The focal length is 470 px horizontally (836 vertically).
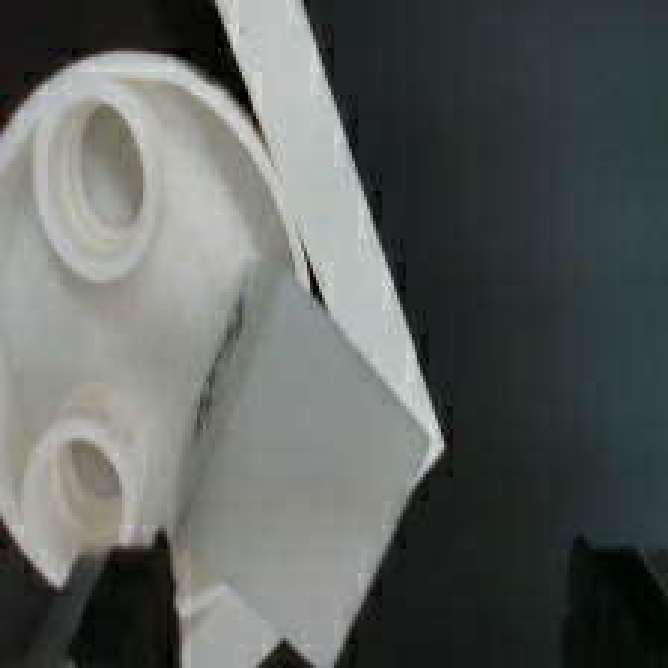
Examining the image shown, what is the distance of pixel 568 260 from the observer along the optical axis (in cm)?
19.7

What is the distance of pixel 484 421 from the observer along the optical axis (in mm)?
203

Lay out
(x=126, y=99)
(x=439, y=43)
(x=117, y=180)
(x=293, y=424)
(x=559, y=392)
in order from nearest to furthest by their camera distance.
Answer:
(x=293, y=424) → (x=126, y=99) → (x=117, y=180) → (x=439, y=43) → (x=559, y=392)

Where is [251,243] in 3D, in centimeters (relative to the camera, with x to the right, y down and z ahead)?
(-3.0, -1.7, 16.1)

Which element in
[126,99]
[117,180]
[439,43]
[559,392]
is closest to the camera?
[126,99]

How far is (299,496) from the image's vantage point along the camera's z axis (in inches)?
3.53

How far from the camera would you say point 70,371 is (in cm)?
15.9

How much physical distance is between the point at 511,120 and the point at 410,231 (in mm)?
46

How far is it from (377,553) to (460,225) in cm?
11.0

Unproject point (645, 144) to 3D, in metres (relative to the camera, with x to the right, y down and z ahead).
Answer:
(0.127, -0.043, 0.195)

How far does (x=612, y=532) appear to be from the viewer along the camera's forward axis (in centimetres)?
22.8

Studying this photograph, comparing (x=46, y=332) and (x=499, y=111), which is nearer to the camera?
(x=46, y=332)

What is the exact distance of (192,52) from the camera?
156 mm

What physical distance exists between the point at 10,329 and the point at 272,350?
0.374 ft

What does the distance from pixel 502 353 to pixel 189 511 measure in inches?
5.82

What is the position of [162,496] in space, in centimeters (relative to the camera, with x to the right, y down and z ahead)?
(-6.4, 3.4, 17.2)

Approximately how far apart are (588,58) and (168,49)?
15.6cm

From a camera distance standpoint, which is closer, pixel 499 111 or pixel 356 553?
pixel 356 553

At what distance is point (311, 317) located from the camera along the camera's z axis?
3.31 inches

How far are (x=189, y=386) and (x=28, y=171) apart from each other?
6.0cm

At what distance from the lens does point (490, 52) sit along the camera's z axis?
0.577ft

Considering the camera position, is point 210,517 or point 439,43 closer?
point 210,517

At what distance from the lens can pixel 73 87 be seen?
127 millimetres
